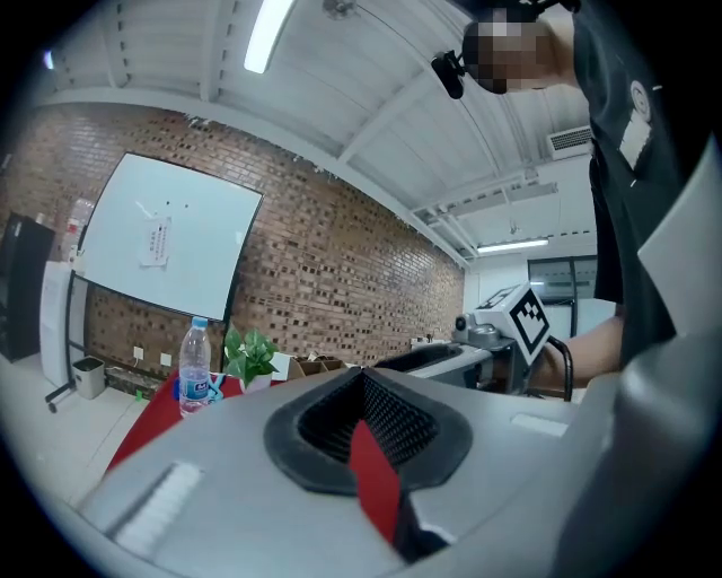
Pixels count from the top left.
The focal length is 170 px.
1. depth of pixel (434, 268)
285.5 centimetres
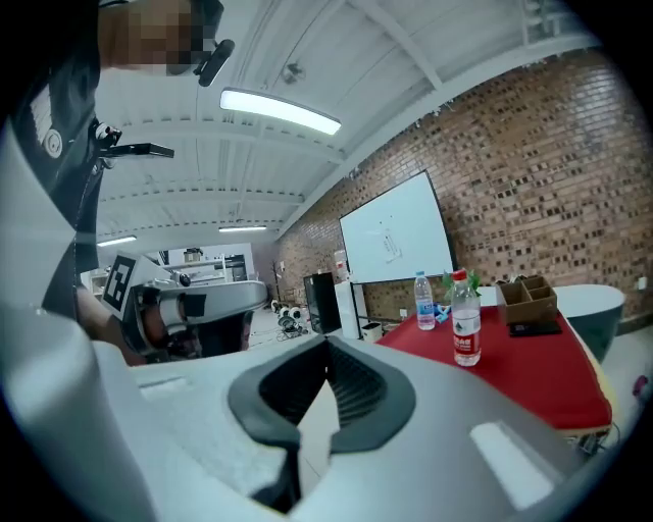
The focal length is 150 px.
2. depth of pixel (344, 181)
233.1 centimetres
